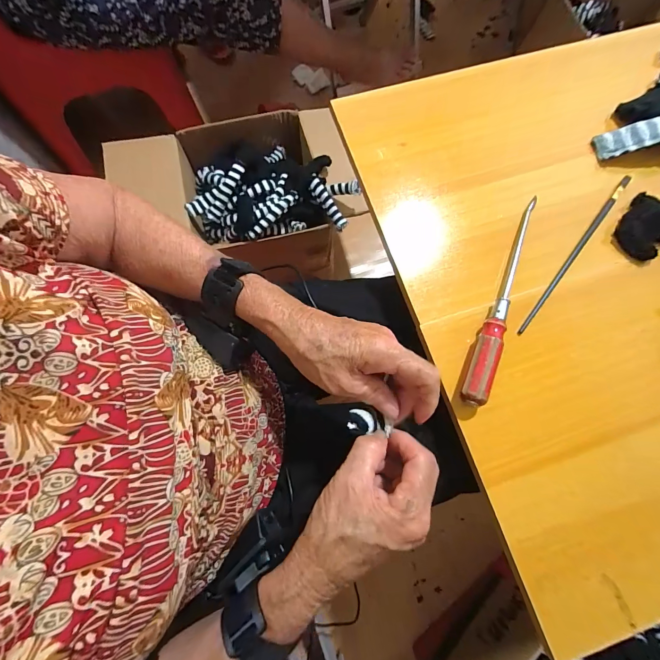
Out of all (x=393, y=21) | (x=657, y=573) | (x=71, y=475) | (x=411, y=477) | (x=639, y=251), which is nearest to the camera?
(x=71, y=475)

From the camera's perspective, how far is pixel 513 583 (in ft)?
2.187

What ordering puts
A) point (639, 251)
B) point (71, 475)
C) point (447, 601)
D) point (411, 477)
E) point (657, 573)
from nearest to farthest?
point (71, 475), point (411, 477), point (657, 573), point (639, 251), point (447, 601)

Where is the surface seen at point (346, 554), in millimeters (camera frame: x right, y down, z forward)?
(11, 146, 209)

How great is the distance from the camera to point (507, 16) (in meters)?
1.162

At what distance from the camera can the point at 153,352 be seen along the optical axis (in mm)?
229

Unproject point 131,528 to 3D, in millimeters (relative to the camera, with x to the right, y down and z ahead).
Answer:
(-114, 114, 185)

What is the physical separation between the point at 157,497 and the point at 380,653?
802 mm

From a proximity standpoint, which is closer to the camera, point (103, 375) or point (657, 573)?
point (103, 375)

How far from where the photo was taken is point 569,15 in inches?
31.82

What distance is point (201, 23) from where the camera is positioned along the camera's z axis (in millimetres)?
669

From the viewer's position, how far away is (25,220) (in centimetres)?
20.2

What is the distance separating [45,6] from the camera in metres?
0.582

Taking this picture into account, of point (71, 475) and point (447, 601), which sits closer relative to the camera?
point (71, 475)

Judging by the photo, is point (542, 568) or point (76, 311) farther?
point (542, 568)

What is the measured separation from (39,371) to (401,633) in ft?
2.813

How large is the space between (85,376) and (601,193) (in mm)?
521

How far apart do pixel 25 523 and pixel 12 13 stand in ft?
3.027

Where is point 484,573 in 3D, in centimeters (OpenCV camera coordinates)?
(33.4, 52.8, 69.8)

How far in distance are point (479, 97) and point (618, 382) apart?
0.360m

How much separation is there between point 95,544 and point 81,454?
48 mm

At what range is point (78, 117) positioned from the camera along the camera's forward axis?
33.59 inches

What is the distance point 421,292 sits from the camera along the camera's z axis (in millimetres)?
336
